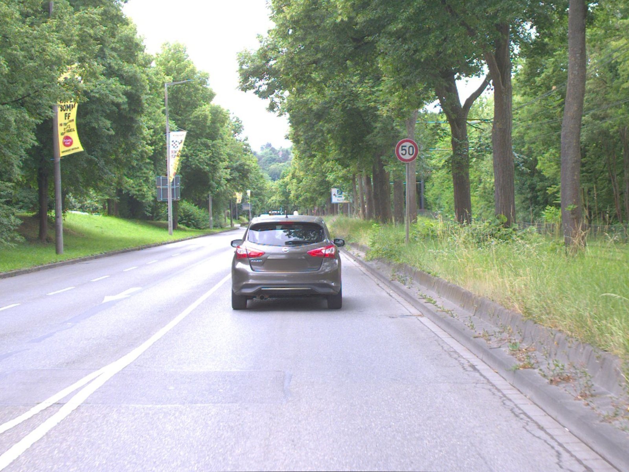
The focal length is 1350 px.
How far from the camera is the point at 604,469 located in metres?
8.16

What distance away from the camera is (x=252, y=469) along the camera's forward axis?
8144mm

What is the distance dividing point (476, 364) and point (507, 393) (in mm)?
2225

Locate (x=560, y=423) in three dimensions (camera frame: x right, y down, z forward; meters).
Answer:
(1.81, 1.37, 9.90)

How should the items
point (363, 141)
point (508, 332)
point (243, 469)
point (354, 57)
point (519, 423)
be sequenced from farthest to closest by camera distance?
point (363, 141) → point (354, 57) → point (508, 332) → point (519, 423) → point (243, 469)

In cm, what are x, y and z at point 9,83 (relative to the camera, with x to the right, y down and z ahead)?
(-961, -475, 4249)

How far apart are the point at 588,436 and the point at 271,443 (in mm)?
2124

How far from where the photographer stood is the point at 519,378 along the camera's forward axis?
12.3 m

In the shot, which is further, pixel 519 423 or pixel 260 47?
pixel 260 47

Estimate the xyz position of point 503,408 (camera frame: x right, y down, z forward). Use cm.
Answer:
(152, 137, 1079)

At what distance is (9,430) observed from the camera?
9.56 metres

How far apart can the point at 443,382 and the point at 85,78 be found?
3658 cm

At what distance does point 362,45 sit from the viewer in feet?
119

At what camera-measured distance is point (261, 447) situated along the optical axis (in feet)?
29.2

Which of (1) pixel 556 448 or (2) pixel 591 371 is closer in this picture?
(1) pixel 556 448

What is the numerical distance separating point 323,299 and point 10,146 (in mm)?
27729

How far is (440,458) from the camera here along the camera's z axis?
854cm

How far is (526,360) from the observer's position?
1270 centimetres

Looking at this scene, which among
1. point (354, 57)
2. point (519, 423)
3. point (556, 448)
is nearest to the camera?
point (556, 448)

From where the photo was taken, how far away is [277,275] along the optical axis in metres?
20.4

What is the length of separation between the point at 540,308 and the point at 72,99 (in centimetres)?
3305

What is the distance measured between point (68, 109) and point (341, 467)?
45.3m

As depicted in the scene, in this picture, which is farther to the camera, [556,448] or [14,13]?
[14,13]
